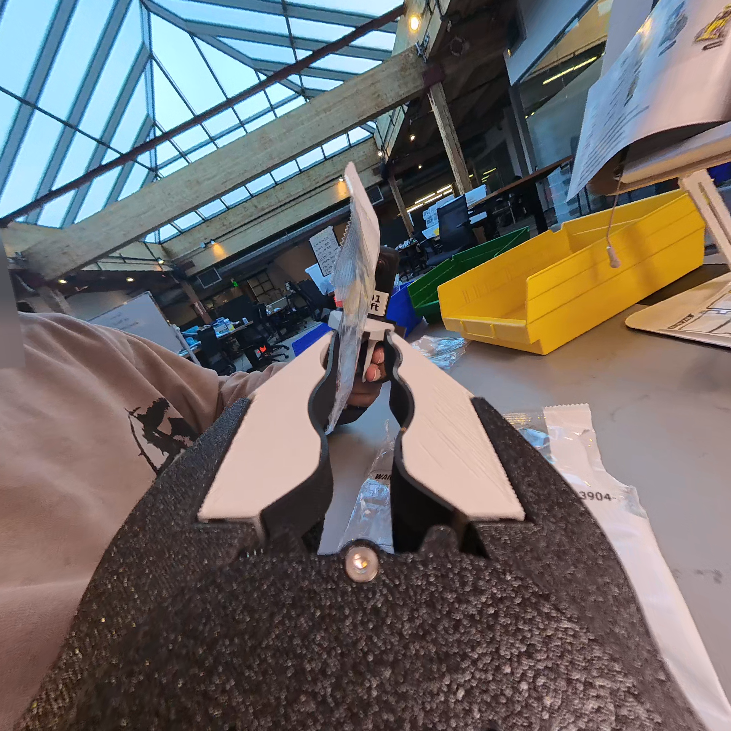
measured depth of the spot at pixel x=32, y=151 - 4.4 m
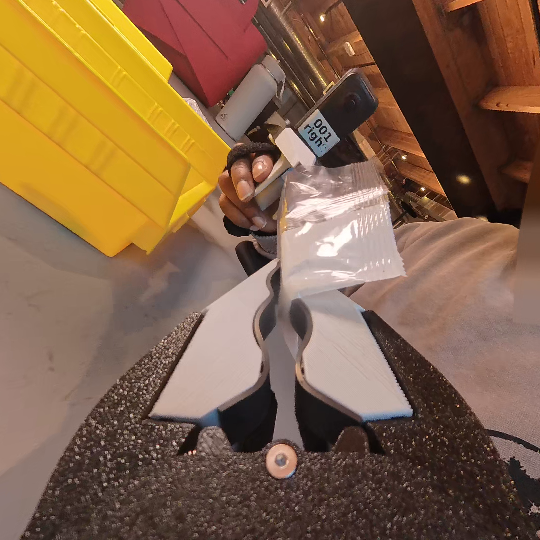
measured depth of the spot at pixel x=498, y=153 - 4.0 m
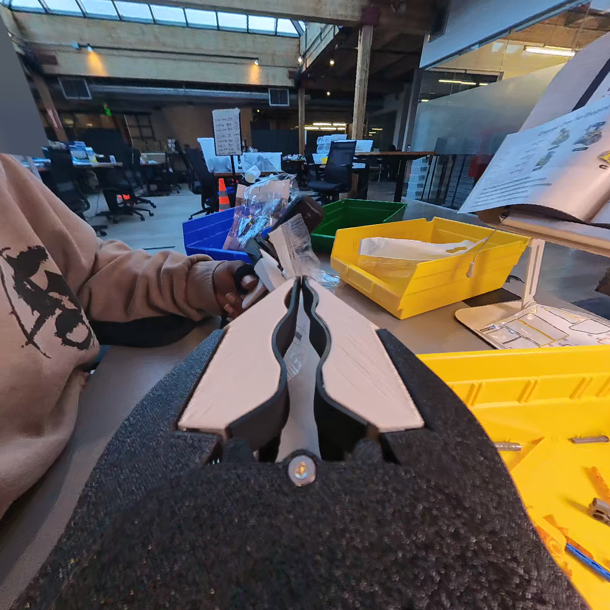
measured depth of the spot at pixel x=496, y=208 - 0.4 m
